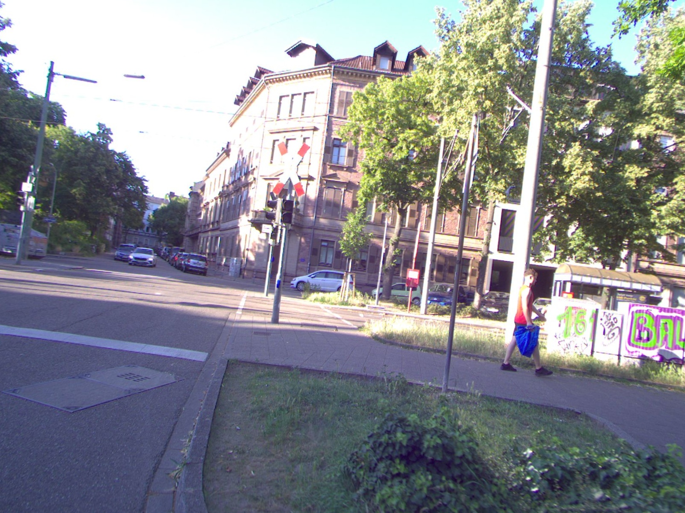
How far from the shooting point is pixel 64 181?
159ft

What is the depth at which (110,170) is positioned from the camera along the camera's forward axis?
1806 inches

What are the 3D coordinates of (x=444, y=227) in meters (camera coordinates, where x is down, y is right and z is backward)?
(-2.19, 7.99, -33.01)

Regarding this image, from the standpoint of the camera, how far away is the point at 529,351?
23.6 ft

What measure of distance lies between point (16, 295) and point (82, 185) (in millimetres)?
38447

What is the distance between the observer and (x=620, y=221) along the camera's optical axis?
1830 centimetres

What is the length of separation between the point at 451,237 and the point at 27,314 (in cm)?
2917

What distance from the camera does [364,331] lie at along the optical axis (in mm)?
10082

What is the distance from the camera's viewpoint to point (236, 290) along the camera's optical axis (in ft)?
68.1

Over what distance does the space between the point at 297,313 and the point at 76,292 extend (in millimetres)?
6034

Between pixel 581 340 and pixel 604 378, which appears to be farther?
pixel 581 340

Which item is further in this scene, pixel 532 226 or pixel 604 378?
pixel 532 226

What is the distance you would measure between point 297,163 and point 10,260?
18092 millimetres

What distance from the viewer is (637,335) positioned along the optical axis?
28.1 feet

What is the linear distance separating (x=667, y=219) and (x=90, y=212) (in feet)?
154

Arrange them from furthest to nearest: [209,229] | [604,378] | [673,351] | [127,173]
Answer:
[209,229] → [127,173] → [673,351] → [604,378]

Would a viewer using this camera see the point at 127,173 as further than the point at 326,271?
Yes

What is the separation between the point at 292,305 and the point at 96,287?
6.36 metres

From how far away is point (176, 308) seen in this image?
1055cm

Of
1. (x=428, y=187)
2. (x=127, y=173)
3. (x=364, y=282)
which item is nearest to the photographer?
(x=428, y=187)

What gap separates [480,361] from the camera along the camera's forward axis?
27.1ft

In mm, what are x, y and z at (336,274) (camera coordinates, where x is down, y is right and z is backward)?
(1226, -424, -30166)

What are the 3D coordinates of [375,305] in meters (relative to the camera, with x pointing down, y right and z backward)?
(2.25, 1.60, -20.24)
